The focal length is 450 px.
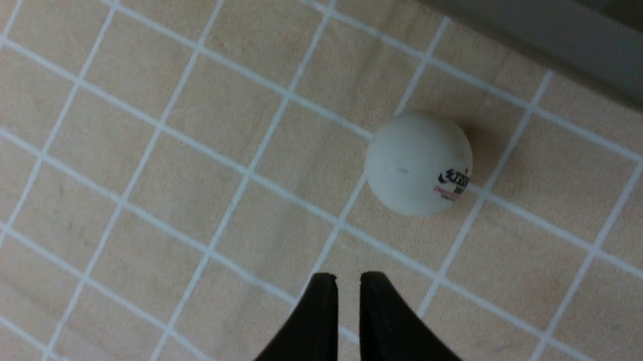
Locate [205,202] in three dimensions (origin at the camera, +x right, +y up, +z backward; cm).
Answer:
(-5.8, -0.6, -21.1)

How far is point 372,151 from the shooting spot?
0.552ft

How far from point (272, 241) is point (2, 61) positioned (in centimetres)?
16.9

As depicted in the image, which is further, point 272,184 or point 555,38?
point 272,184

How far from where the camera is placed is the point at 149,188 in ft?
0.71

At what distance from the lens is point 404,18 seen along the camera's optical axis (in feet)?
0.65

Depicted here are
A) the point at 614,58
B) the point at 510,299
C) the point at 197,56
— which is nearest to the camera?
the point at 614,58

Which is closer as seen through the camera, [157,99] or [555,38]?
[555,38]

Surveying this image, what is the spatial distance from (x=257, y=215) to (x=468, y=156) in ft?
0.31

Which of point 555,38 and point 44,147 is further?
point 44,147

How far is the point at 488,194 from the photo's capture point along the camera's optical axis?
0.19 metres

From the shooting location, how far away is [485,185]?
19.2 centimetres

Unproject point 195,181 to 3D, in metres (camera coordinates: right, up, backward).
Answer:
(-0.063, 0.004, -0.212)

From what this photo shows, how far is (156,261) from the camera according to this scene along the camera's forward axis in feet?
0.70

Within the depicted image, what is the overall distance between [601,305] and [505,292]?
0.04m

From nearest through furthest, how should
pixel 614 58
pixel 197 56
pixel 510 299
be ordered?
pixel 614 58, pixel 510 299, pixel 197 56

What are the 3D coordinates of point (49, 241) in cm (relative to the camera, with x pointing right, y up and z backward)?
(-13.7, -2.6, -22.2)

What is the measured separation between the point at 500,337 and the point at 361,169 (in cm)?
9.0

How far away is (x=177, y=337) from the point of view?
20.9cm

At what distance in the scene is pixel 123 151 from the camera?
0.22 m

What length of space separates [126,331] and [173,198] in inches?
2.59

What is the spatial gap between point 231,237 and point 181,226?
0.03 m

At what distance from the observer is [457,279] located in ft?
0.63
